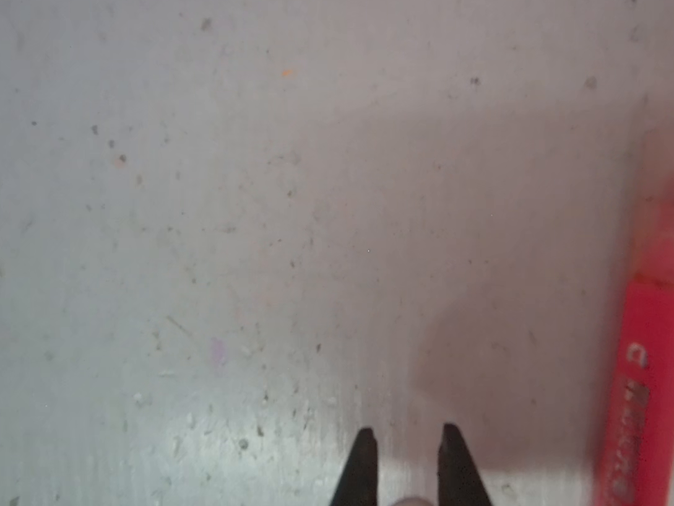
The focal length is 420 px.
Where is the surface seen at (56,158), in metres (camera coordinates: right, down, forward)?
(-0.079, -0.027, 0.132)

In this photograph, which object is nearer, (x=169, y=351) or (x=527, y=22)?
(x=527, y=22)

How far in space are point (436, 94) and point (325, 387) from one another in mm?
82

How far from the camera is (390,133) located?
0.109m

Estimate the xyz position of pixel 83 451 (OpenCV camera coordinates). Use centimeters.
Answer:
(-7.2, 5.4, 14.2)

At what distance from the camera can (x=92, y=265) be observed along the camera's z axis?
13.4 centimetres

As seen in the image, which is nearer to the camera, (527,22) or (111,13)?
(527,22)

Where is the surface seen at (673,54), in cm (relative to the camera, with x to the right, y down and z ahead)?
(8.6, -4.8, 9.0)

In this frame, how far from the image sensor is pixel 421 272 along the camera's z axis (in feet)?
0.368

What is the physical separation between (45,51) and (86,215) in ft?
0.149

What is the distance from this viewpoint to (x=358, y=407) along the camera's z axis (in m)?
0.121

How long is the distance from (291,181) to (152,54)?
0.168ft

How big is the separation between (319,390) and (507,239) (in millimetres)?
66

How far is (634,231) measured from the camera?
9.6 centimetres

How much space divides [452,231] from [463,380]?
3.9 cm

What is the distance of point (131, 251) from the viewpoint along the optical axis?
131 mm

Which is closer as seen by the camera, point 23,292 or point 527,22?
point 527,22

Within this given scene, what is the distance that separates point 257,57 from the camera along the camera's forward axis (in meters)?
0.115

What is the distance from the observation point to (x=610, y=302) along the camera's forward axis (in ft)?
0.333

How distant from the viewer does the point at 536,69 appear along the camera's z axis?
9.8cm

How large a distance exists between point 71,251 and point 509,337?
127 millimetres
